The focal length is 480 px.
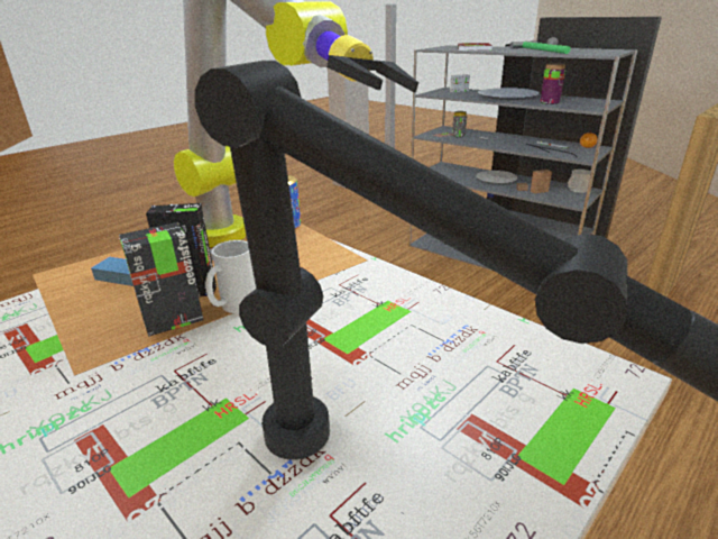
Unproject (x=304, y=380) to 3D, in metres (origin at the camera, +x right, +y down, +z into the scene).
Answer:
(-0.062, 0.127, 0.553)

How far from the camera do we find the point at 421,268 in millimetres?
2303

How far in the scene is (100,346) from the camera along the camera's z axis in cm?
78.8

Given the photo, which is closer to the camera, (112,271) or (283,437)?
(283,437)

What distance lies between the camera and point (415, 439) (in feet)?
1.989

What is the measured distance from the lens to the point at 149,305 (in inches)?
30.97

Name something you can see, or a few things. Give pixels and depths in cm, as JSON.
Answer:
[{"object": "box", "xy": [162, 277], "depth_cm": 77.8}, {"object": "mug", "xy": [231, 274], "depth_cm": 82.8}, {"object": "block", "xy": [112, 271], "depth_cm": 95.8}]

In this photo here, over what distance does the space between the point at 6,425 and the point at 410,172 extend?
64.0 centimetres

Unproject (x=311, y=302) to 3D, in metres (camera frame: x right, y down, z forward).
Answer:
(-0.051, 0.035, 0.516)

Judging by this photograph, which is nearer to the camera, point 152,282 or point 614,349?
point 152,282

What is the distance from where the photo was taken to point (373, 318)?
0.845 metres

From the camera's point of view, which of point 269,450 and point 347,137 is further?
point 269,450

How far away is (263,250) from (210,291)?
38.3 centimetres

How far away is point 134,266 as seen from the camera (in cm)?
74.8

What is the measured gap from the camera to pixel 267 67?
1.364 feet

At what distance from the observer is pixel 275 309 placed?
47.9 centimetres

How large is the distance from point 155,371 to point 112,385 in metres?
0.060

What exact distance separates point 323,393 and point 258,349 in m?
0.151
